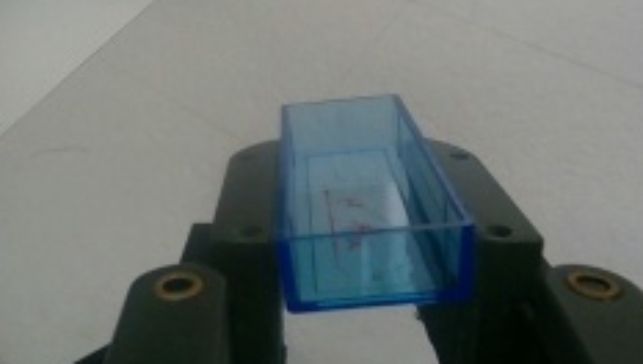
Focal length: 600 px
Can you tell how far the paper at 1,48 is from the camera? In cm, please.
26.1cm
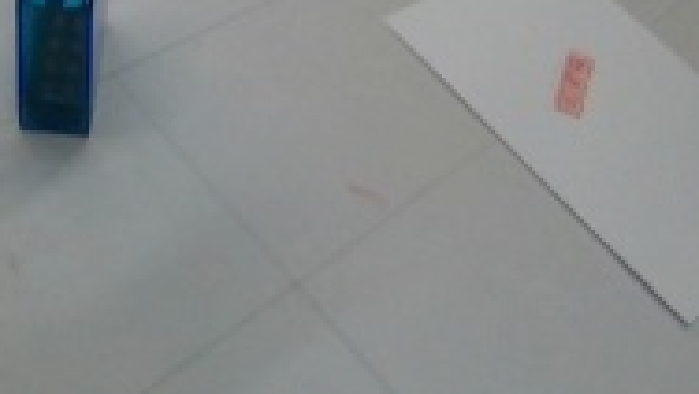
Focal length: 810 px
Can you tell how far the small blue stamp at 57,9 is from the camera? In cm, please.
19.8cm
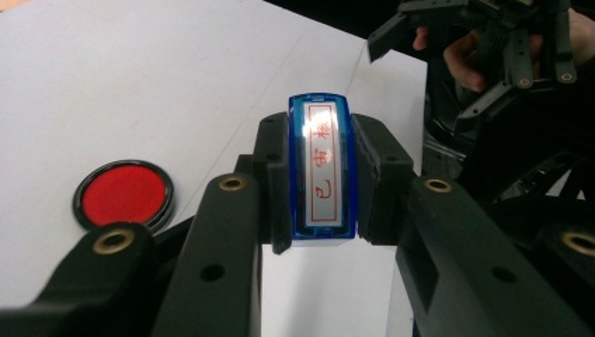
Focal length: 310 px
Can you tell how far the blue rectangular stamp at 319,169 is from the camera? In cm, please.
10.3cm
